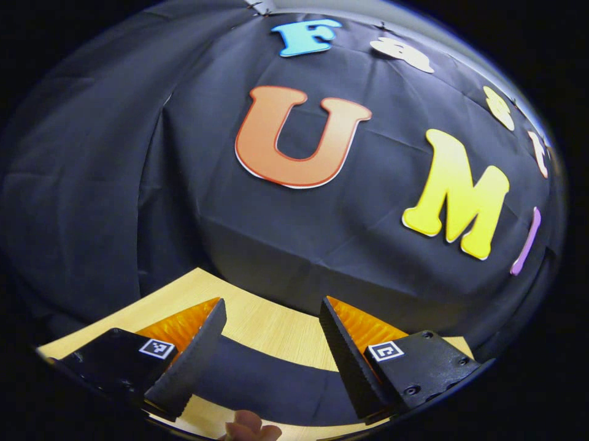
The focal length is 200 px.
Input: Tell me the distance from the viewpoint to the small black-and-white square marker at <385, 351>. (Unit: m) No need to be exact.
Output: Approx. 0.06 meters
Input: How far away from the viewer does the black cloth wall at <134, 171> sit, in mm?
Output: Approx. 452 millimeters
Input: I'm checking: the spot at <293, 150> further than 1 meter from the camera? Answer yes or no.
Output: No
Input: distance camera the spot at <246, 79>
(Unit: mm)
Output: Approx. 452 millimeters
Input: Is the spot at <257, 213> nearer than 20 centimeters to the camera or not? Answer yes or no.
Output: No
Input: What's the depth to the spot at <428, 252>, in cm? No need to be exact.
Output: Approx. 40 centimeters
